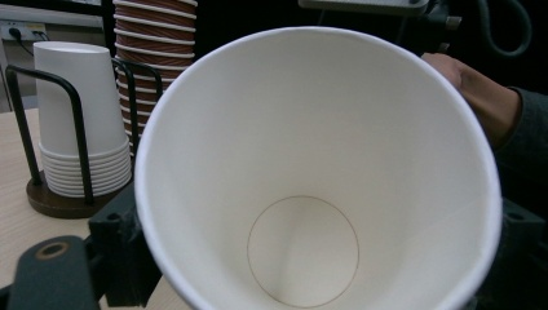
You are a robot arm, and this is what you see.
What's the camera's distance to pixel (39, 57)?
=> It's about 225 millimetres away.
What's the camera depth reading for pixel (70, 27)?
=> 1483 millimetres.
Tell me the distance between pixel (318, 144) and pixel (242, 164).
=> Just about 34 millimetres.
